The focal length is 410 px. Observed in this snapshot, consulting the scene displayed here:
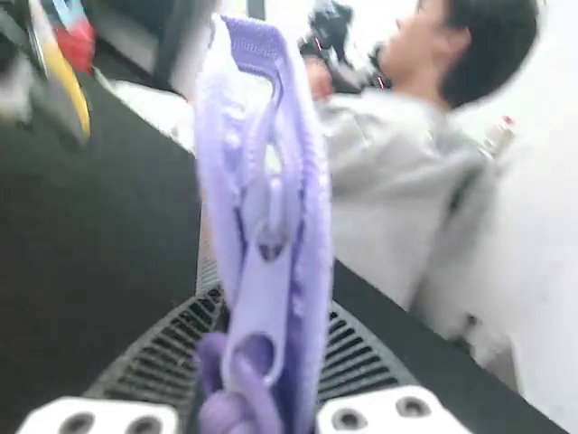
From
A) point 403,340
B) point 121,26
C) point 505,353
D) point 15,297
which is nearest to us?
point 15,297

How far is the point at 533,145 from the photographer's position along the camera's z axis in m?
1.448

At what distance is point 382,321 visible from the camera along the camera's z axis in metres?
0.453

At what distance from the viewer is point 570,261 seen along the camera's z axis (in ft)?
3.242

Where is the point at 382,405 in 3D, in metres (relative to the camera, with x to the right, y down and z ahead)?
(0.018, 0.036, 0.078)

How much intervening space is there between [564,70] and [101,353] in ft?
5.579

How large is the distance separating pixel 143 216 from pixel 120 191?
4.4cm

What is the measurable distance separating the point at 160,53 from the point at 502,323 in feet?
7.608

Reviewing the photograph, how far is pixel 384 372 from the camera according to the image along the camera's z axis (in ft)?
0.289

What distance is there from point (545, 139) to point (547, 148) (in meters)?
0.045

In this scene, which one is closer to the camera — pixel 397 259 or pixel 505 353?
pixel 397 259

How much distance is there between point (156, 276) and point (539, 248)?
3.723 feet

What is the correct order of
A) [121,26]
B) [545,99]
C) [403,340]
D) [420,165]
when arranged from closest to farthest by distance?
[403,340] → [420,165] → [545,99] → [121,26]

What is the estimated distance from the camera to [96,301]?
314 mm

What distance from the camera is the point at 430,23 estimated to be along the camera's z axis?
2.247ft

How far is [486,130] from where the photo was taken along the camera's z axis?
1681 millimetres

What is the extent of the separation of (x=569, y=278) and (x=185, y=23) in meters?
2.300

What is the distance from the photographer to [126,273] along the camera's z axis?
1.144ft

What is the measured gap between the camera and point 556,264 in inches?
40.56

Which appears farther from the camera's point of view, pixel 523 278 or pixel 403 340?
pixel 523 278

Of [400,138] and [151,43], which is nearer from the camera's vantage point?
[400,138]

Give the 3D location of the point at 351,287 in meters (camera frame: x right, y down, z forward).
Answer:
(0.079, 0.087, 0.482)

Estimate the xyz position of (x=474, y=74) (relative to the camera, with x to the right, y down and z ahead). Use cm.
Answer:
(31.5, -23.0, 68.2)
